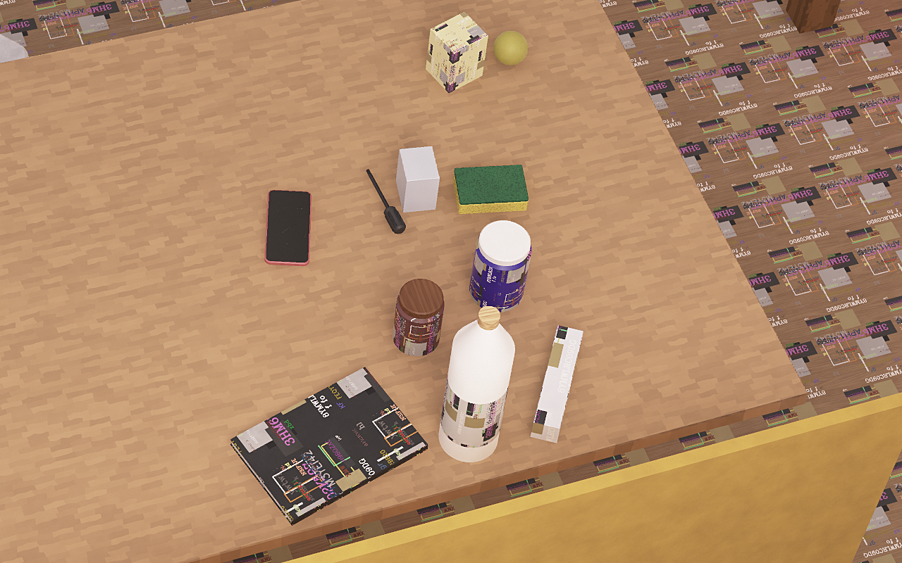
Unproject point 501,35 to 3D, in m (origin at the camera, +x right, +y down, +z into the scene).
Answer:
(0.083, -0.404, 4.008)

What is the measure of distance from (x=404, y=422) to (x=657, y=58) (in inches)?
76.12

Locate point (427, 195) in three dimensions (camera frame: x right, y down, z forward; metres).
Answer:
(-0.037, -0.134, 3.811)

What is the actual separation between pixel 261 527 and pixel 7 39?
1477 mm

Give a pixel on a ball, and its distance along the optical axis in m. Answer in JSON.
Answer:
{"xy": [510, 48], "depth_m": 3.993}

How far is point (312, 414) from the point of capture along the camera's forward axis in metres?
3.581

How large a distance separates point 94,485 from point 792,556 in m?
1.031

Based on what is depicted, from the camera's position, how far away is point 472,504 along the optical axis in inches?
181.21

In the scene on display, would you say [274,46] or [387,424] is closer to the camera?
[387,424]

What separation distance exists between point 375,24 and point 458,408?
2.821 ft

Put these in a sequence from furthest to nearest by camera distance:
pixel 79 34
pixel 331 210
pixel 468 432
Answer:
pixel 79 34 > pixel 331 210 > pixel 468 432

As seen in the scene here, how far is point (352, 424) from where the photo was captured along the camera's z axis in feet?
11.733

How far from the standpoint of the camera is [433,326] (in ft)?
11.866

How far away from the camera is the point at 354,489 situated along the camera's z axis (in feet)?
11.556

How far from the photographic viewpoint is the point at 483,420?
3.483 meters

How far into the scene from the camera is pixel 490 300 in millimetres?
3707

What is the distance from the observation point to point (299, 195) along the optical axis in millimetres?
3827

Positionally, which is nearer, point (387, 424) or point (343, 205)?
point (387, 424)

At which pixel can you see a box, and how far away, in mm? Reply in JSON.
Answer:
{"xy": [456, 52], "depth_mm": 3913}
